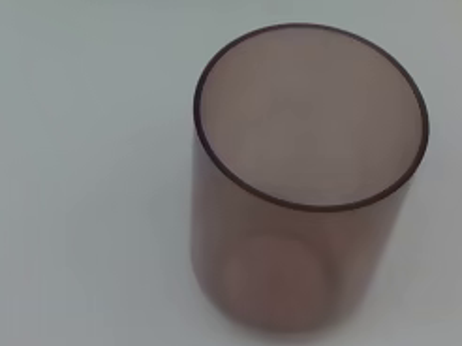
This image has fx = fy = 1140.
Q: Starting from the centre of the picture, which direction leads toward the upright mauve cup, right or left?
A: right
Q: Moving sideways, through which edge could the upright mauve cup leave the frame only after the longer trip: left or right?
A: left
